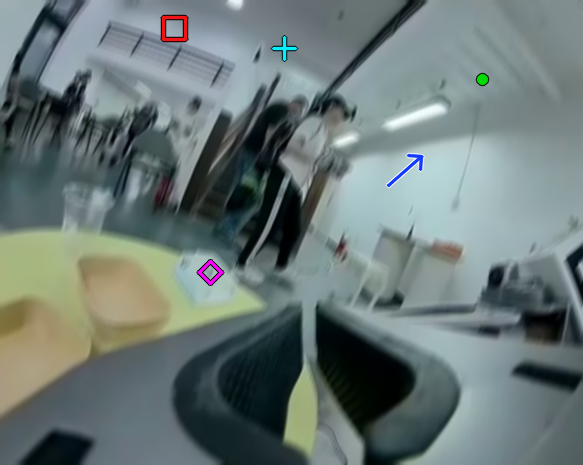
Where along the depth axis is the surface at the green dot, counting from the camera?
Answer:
About 1.50 meters.
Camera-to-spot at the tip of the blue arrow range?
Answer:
The spot at the tip of the blue arrow sits about 2.75 meters away.
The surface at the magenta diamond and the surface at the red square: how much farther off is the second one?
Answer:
It's 4.23 meters farther away.
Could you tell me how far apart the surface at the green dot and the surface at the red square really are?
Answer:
roughly 7.79 meters
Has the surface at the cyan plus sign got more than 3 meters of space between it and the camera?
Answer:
Yes.
